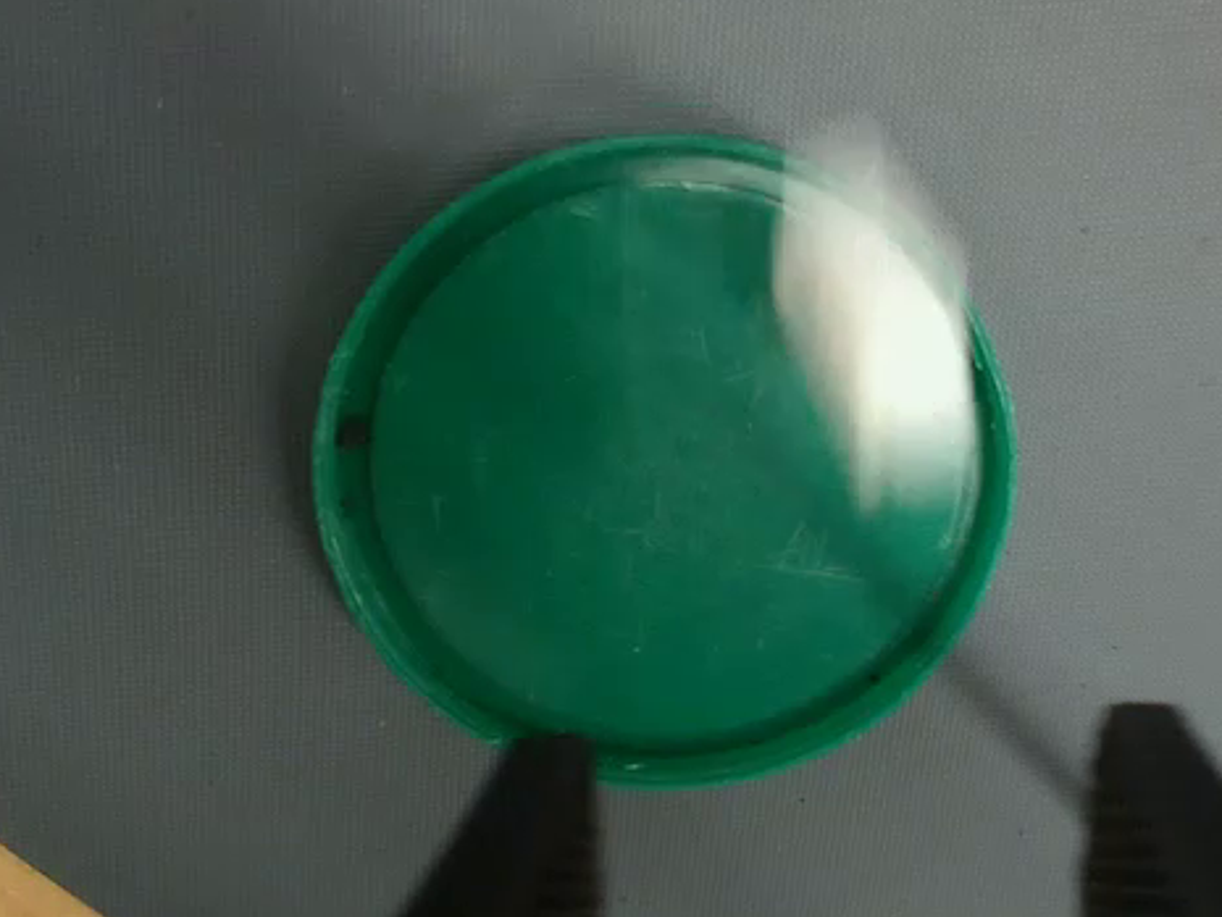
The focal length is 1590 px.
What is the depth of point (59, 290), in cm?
19.4
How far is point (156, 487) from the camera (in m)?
0.203
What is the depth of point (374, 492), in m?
0.201
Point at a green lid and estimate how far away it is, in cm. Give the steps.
Position in the image: (597, 532)
Edges: (409, 242), (903, 694)
Size in pixels = sqrt((903 - 409)**2 + (694 - 242)**2) = 670 px
True size ~ 8.7 cm
Depth = focal length * true size / size in pixels = 1590 * 8.7 / 670 = 20.6 cm
